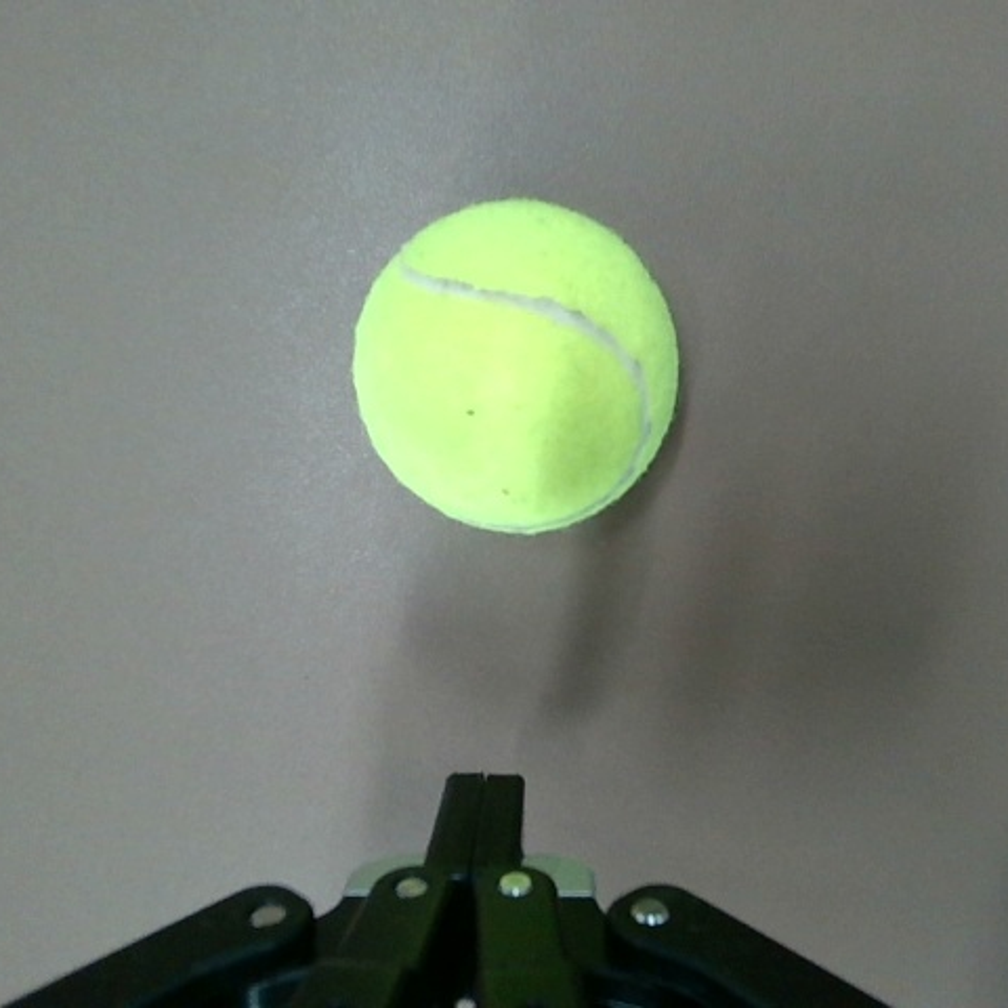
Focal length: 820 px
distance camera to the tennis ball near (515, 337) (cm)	14
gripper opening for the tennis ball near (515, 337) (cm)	6
